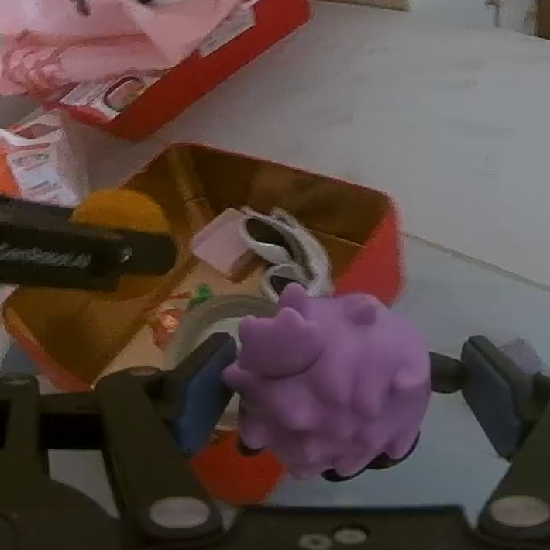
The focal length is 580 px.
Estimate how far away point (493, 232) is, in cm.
38.2
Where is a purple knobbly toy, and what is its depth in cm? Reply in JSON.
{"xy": [331, 384], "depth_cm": 11.1}
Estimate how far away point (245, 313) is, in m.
0.302
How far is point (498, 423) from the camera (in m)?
0.099
